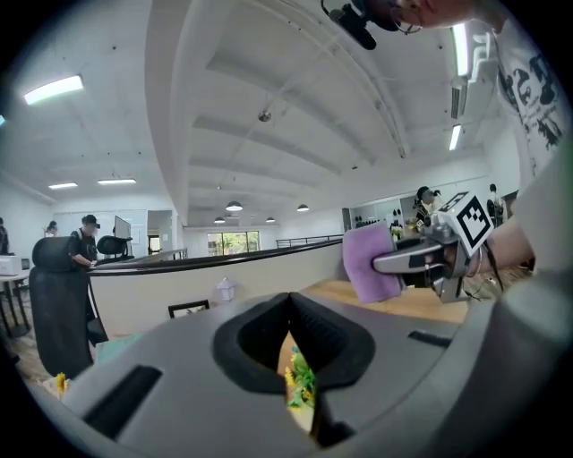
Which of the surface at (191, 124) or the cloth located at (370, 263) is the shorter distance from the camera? It's the cloth located at (370, 263).
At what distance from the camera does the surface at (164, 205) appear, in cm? It's 340.2 centimetres away.
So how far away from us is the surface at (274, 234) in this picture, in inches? 222.3 inches, roughly.
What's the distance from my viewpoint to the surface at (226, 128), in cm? Roughly 251.3 centimetres.
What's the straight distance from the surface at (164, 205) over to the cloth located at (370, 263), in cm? Roughly 519.7 centimetres.
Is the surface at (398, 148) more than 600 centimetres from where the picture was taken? no
